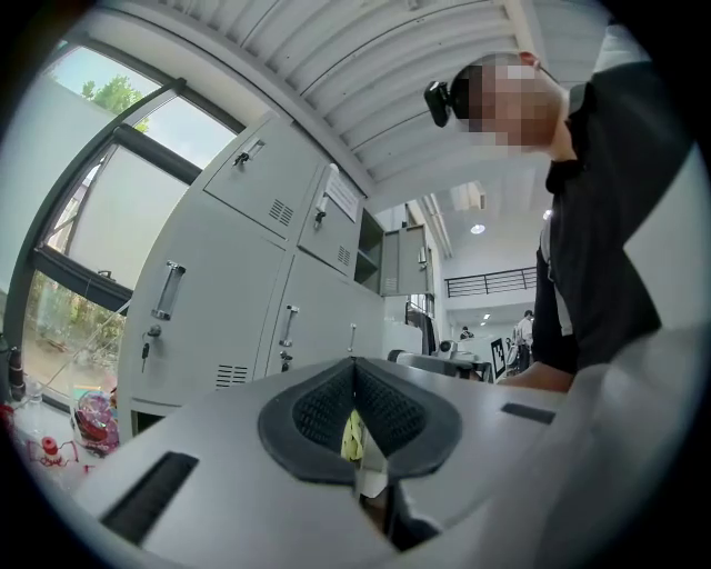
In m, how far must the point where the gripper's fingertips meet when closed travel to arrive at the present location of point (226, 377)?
0.374

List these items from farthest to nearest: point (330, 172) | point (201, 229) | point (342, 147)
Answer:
point (342, 147)
point (330, 172)
point (201, 229)

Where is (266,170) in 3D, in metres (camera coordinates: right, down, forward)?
(-0.268, -0.336, 0.421)

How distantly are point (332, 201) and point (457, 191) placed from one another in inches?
212.52

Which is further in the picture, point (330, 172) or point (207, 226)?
point (330, 172)

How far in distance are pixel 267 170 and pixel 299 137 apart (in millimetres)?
266

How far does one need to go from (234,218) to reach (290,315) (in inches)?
11.47

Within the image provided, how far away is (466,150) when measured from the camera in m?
1.250

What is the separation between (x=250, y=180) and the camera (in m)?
0.382

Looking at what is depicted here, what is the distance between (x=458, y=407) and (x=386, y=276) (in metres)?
0.897

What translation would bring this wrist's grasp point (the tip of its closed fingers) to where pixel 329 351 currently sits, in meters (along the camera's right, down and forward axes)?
(-0.093, 0.189, 0.433)

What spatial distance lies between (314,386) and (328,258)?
0.544 metres

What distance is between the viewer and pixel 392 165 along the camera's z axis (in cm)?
164.7

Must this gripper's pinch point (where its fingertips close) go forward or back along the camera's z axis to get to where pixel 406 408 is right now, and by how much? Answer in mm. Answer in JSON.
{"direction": "back", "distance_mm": 45}

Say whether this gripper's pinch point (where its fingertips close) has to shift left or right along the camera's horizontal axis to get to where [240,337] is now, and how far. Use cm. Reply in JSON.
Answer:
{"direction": "left", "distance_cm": 26.8}

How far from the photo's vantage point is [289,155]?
492mm

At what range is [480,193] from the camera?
153.67 inches

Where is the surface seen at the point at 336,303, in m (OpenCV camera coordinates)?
(-0.067, 0.084, 0.600)

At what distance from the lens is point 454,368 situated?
17.6 centimetres

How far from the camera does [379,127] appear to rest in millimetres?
1258

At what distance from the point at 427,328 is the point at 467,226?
5118 mm

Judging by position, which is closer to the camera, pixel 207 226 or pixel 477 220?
pixel 207 226

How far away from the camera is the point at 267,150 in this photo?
421mm

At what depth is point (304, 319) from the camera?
48.4cm

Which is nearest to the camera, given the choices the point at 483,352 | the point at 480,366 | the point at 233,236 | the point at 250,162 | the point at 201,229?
the point at 480,366

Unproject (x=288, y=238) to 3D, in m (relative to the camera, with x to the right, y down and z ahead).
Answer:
(-0.197, -0.127, 0.473)

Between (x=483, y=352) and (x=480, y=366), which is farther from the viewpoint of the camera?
(x=483, y=352)
